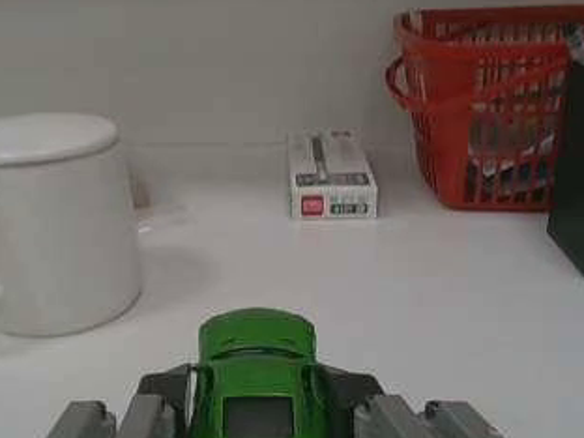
**Question:** Is the distance from the camera to point (319, 2) smaller than the distance from the camera to point (55, 291)?
[A] Yes
[B] No
**Answer:** B

**Question:** how far is it point (55, 291) to point (311, 66)
[A] 7 cm
[B] 21 cm
[C] 36 cm
[D] 12 cm
**Answer:** C

**Question:** How far does point (534, 34) sit from point (562, 418)?
[A] 39 cm
[B] 23 cm
**Answer:** A

**Question:** In this picture, how far from the camera is point (562, 418)?
[A] 58 cm
[B] 30 cm
**Answer:** B

**Question:** So how far away from us is point (167, 334) in this picture?
[A] 18 cm
[B] 72 cm
[C] 36 cm
**Answer:** C

